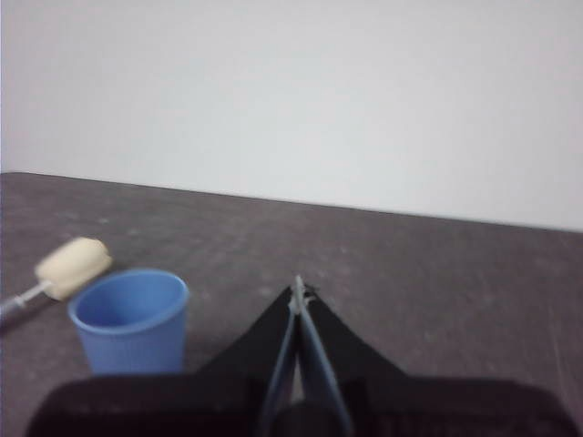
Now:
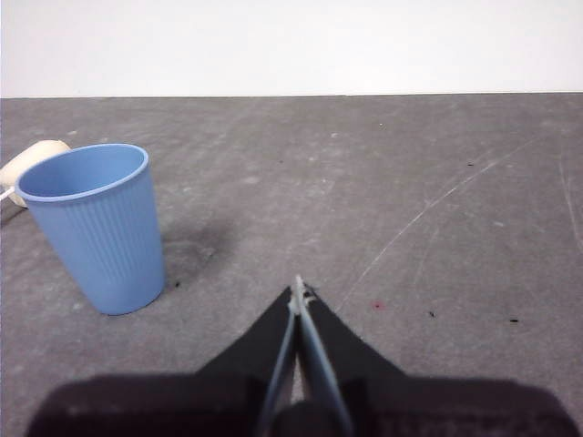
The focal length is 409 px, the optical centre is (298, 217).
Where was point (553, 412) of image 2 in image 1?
on the gripper
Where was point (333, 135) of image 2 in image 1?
[343, 250]
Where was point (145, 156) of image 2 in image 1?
[184, 287]
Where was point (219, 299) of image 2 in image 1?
hidden
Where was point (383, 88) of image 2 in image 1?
[391, 206]
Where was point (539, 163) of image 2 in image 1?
[532, 306]
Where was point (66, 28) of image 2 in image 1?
[113, 124]
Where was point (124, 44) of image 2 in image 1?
[162, 143]
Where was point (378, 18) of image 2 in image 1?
[391, 149]
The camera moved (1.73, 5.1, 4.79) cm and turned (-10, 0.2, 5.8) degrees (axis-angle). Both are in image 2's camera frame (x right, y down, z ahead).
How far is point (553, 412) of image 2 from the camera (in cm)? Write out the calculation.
Same point in image 1: it moves with the camera, so can't triangulate
Depth by eye ≈ 5.4 cm
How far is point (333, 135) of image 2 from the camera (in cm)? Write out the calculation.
Same point in image 1: (343, 250)
Lens distortion: small
Corrected for the turn = (343, 250) rotated by (10, -0.2, -5.8) degrees = (341, 174)
Parallax in y = 174 − 135 = 39 px
Pixels from centre = 174 − 217 = -43 px
Depth = (focal length × move down − pixels from centre × move ahead) ÷ parallax = (409 × 5.1 − (-43) × 4.79) ÷ 39 = (2085.9 − (-205.97)) ÷ 39 = 2291.87 ÷ 39 = 58.8 cm
